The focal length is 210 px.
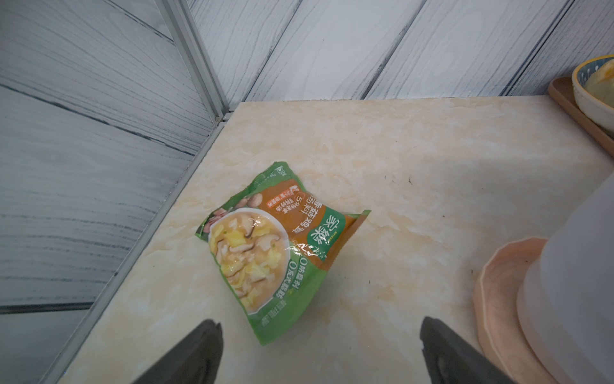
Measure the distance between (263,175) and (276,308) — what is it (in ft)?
0.47

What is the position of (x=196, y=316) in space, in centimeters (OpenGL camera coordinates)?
(-9.9, -8.9, -18.0)

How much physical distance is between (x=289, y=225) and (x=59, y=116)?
0.811 ft

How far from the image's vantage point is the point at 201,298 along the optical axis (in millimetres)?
189

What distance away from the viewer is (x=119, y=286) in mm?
208

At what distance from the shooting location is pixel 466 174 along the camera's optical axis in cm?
25.1

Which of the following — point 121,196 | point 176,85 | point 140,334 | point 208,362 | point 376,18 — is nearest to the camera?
point 208,362

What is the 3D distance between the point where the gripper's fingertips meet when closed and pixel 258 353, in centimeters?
9.5

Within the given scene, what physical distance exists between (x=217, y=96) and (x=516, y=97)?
0.50 m

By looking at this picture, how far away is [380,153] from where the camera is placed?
28.5cm

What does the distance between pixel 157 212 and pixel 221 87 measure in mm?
239

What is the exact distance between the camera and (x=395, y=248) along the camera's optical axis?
20.2cm

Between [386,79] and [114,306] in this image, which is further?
[386,79]

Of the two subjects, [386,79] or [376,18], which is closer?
[376,18]

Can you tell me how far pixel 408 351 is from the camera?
154 mm

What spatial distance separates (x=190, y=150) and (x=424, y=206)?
0.35 metres

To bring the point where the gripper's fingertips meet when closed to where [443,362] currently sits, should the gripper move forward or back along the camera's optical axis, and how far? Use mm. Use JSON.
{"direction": "back", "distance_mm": 19}

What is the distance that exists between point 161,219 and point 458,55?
0.45 metres

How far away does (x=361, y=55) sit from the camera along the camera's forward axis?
1.064 ft

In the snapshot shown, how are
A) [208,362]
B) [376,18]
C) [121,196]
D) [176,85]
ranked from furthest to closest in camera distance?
1. [176,85]
2. [376,18]
3. [121,196]
4. [208,362]

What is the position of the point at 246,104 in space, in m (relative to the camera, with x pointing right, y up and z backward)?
(-0.127, 0.173, -0.400)

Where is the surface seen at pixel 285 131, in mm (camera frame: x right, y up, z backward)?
(-45, 106, -336)

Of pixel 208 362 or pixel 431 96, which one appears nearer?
pixel 208 362

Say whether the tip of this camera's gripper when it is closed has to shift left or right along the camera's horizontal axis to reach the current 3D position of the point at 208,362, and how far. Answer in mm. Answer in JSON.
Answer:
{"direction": "left", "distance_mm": 40}

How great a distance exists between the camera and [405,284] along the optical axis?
182 millimetres

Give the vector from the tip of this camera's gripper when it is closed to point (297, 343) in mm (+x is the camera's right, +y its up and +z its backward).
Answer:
(-13, -48, -67)

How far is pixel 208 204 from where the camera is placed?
0.26 m
